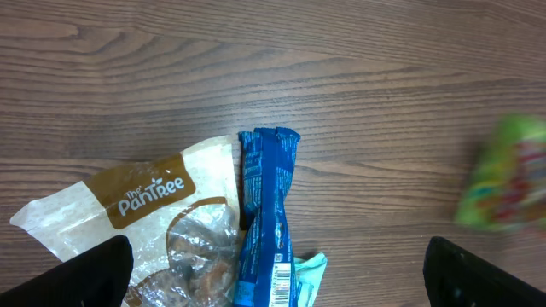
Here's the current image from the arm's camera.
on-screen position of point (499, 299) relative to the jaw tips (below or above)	Below.
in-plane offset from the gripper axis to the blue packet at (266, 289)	Left 0.5 cm, down 11.3 cm.
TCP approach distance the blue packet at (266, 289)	7.3 cm.
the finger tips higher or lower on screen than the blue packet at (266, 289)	Higher.
